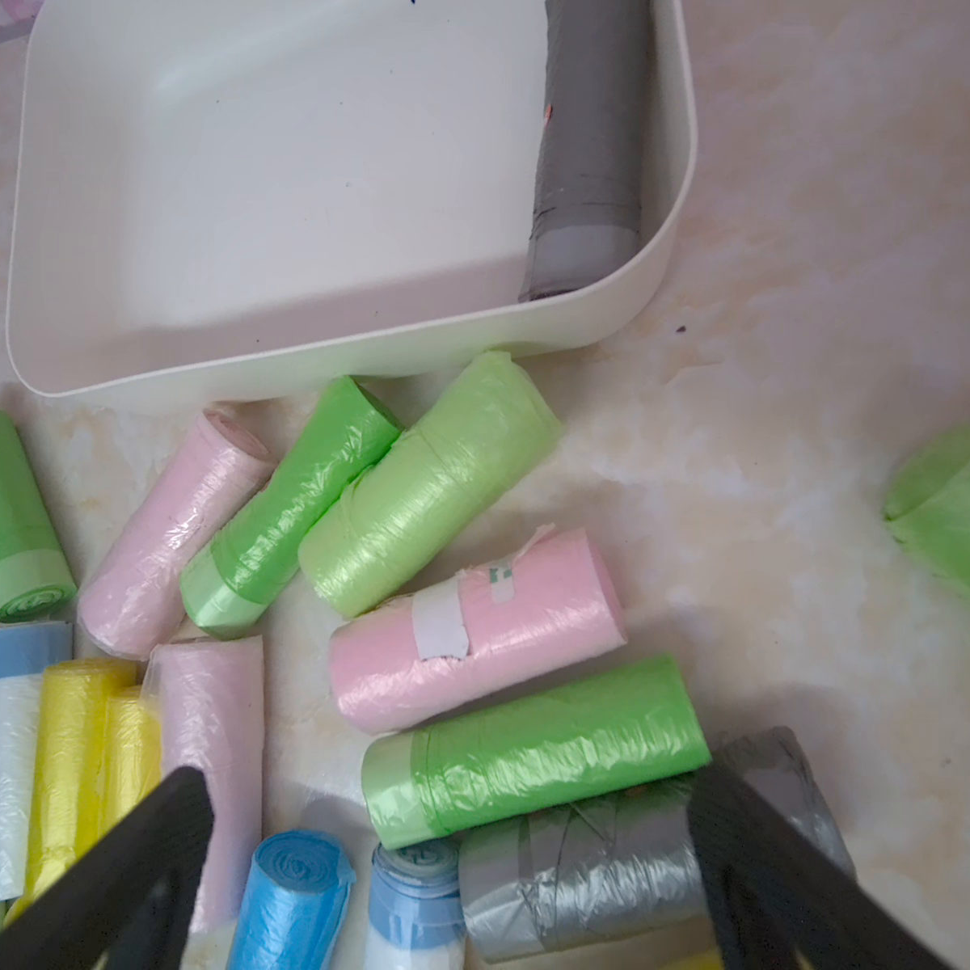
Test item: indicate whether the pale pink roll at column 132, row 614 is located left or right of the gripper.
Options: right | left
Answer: left
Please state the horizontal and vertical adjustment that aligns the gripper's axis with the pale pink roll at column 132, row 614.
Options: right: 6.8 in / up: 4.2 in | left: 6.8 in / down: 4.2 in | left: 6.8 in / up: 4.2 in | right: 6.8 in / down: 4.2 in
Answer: left: 6.8 in / down: 4.2 in
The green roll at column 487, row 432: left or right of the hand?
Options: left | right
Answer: right
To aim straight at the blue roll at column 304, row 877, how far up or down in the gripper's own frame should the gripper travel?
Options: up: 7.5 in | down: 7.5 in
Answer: down: 7.5 in
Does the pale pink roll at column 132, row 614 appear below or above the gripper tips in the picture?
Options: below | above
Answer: above
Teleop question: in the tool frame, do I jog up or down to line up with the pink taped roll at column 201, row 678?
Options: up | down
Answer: down
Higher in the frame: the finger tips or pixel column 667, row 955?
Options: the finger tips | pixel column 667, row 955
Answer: the finger tips
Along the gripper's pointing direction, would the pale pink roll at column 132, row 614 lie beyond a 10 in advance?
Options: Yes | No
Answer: No
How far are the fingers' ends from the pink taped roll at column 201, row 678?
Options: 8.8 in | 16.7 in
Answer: 8.8 in
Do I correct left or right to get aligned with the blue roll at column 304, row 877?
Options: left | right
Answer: left
